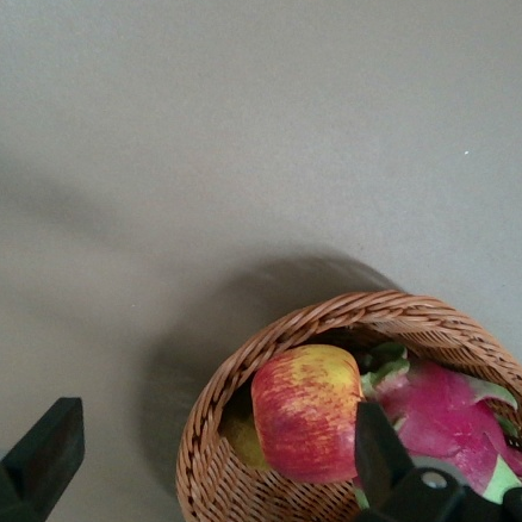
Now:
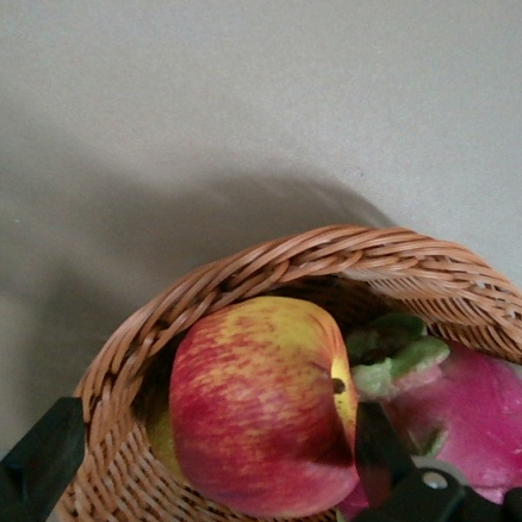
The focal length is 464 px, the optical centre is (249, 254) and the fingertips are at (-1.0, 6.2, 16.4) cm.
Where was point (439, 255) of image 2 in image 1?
[418, 305]
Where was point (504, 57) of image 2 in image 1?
[450, 158]
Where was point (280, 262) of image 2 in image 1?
[314, 321]
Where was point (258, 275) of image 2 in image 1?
[300, 331]
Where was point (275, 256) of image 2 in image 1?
[311, 318]
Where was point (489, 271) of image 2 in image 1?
[454, 312]
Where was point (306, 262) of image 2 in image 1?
[331, 319]
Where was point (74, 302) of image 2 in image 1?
[170, 357]
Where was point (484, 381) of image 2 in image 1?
[438, 388]
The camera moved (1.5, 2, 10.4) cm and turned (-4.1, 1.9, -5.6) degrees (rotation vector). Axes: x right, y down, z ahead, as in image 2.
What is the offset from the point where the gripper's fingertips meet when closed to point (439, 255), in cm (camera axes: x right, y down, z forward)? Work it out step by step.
In image 1: (418, 305)
Lens distortion: small
With the camera's turn undone = (418, 305) rotated by (4.1, -1.9, 5.6) degrees = (396, 286)
Disparity in x = 396 - 439 = -43 px
Pixels from centre = 396 - 249 = 147 px
Depth = (focal length * move right - pixels from centre * move ahead) / disparity = (464 * 1.5 - 147 * 10.4) / (-43) = (696 - 1528.8) / (-43) = -832.8 / (-43) = 19.4 cm
Right of the camera = (x - centre x) * depth / focal length = (439 - 249) * 19.4 / 464 = 7.9 cm
Down from the camera = (y - centre y) * depth / focal length = (255 - 254) * 19.4 / 464 = 0.0 cm
From the fingertips = (right, down, depth) - fingertips = (7.9, 0.0, 19.4) - (-1.0, 6.2, 16.4) = (8.9, -6.2, 3.0) cm
Would the fingertips close on that exact spot? no
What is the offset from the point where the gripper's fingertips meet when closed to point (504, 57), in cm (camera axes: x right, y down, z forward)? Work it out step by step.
In image 1: (450, 158)
Lens distortion: small
With the camera's turn undone = (450, 158) rotated by (4.1, -1.9, 5.6) degrees = (445, 144)
Disparity in y = 144 - 57 = 87 px
Pixels from centre = 144 - 254 = -110 px
Depth = (focal length * move down - pixels from centre * move ahead) / disparity = (464 * 2 - (-110) * 10.4) / 87 = (928 - (-1144)) / 87 = 2072 / 87 = 23.8 cm
Right of the camera ≈ 13.3 cm
Down from the camera ≈ -10.2 cm
From the fingertips = (right, down, depth) - fingertips = (13.3, -10.2, 23.8) - (-1.0, 6.2, 16.4) = (14.3, -16.4, 7.4) cm
Would the fingertips close on that exact spot? no
